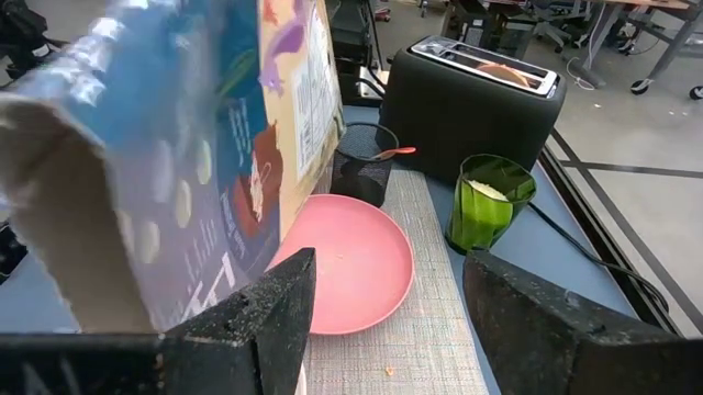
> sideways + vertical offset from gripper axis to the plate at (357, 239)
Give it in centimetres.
Left by 0.4 centimetres, down by 15.9 centimetres
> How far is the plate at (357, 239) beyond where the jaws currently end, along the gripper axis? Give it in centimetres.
About 32.0 centimetres
